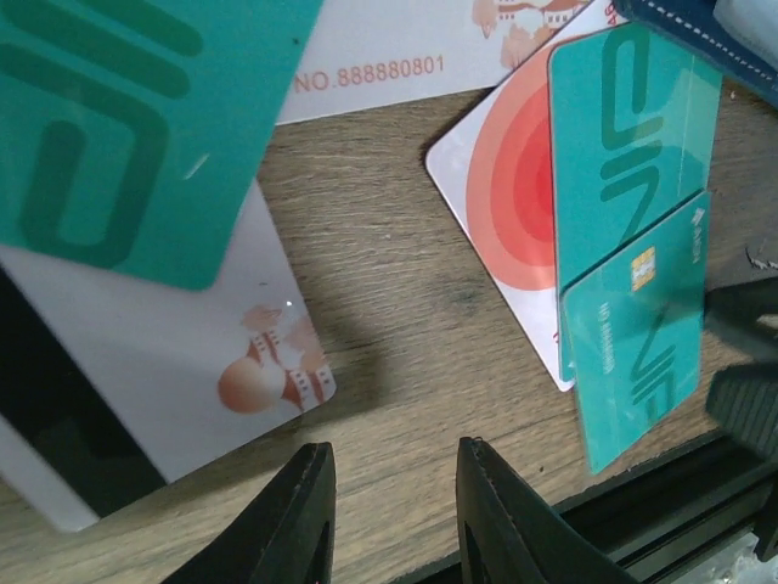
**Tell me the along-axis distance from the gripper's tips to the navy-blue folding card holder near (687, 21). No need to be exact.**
Estimated 4 centimeters.

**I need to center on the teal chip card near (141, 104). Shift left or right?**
Left!

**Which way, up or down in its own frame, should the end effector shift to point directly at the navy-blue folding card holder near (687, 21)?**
The gripper should go up.

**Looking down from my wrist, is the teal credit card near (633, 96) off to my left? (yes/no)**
No.

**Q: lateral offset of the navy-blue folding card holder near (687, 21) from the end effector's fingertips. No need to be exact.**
It comes to 6 centimeters to the right.

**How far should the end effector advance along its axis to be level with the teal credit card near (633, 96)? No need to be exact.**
4 centimeters forward.

